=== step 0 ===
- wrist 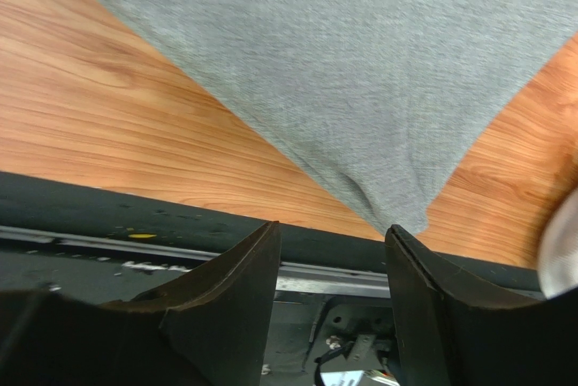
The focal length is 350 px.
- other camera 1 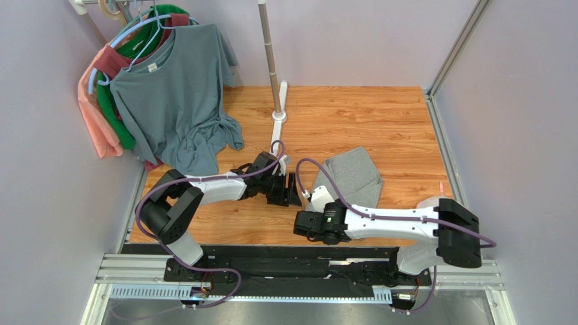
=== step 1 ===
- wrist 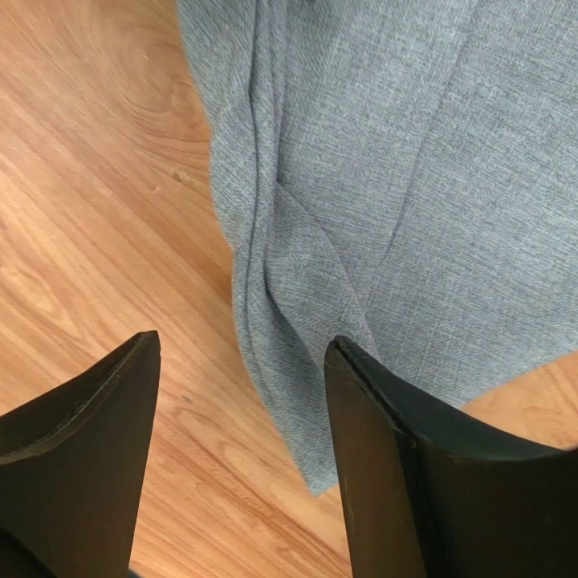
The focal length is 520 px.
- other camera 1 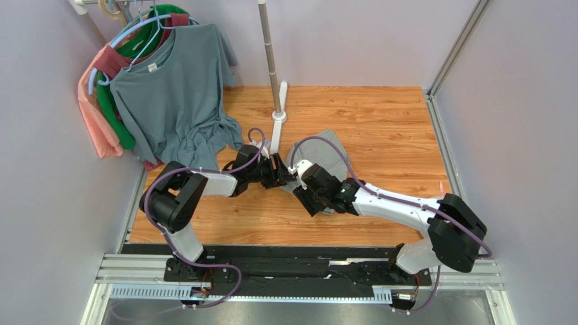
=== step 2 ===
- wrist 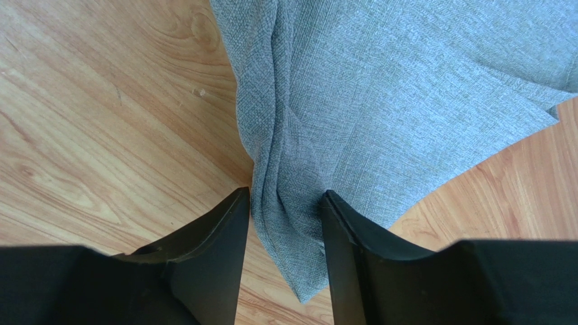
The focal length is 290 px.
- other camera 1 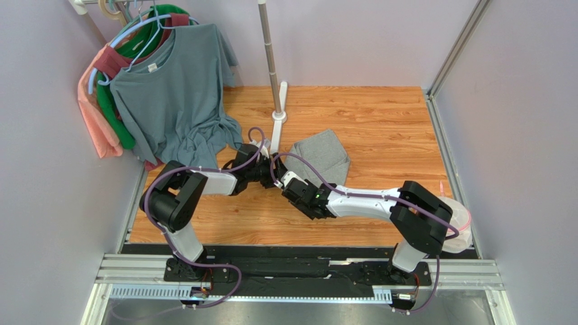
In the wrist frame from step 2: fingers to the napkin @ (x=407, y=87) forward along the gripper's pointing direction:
5.7 cm
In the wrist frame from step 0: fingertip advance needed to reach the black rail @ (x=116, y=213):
2.4 cm
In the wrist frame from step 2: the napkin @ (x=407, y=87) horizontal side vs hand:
right
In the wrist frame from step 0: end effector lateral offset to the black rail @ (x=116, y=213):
left 11.4 cm
